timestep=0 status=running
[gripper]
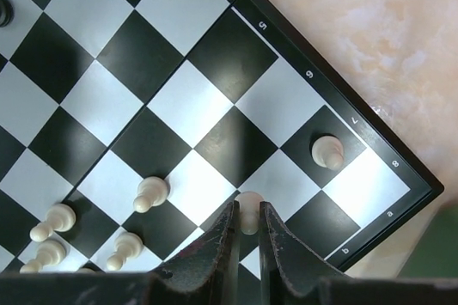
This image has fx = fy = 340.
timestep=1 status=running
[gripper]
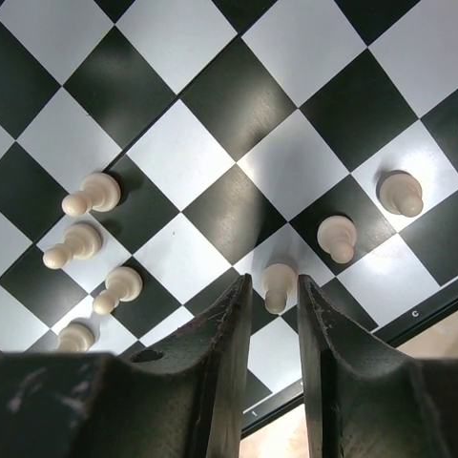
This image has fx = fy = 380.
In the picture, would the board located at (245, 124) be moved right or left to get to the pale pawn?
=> left
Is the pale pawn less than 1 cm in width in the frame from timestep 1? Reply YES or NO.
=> NO
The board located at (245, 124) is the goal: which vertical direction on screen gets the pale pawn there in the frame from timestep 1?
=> up
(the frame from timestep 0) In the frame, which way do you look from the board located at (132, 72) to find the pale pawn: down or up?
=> down
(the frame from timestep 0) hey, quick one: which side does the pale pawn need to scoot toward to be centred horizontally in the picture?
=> right
